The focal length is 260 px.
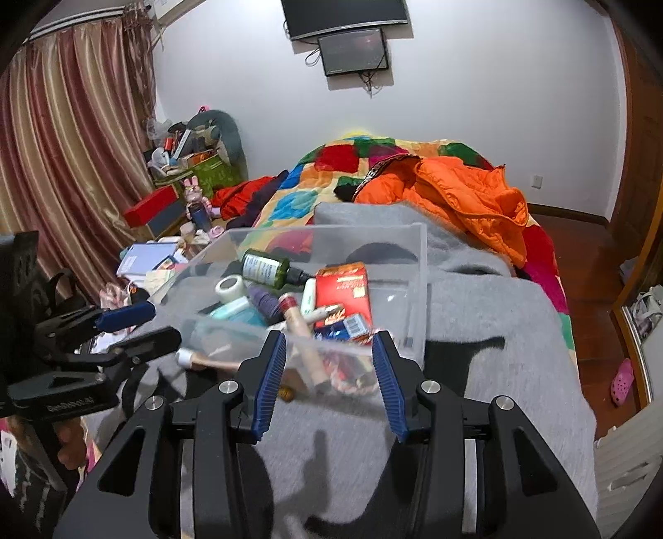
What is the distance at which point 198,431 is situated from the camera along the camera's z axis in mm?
54

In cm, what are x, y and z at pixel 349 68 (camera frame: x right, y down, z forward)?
(13.8, -123.5, 116.0)

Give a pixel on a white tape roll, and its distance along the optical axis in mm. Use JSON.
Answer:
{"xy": [231, 287], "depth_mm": 314}

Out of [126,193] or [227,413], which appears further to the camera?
[126,193]

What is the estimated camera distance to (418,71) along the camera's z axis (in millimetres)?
1115

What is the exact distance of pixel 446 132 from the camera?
1.338 metres

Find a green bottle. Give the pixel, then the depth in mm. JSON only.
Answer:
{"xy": [265, 268], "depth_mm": 295}

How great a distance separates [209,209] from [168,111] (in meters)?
1.409

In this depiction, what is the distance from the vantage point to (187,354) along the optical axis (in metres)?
0.221

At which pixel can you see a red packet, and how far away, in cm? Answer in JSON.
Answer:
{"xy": [344, 286], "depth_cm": 26.4}

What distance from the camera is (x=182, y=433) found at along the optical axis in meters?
0.062

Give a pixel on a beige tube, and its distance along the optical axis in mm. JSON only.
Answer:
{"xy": [211, 362], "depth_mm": 203}

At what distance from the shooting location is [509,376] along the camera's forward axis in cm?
16.2

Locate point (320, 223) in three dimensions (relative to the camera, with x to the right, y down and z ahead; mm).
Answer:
(-10, -91, 442)

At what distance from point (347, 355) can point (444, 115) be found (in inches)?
67.38

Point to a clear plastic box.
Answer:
(419,265)

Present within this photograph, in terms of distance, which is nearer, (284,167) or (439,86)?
(439,86)

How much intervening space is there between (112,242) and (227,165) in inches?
41.28

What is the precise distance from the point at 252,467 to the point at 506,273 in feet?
1.343

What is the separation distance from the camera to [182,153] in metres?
1.538

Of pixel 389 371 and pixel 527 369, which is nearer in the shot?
pixel 389 371

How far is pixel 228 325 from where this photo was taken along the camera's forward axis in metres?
0.172
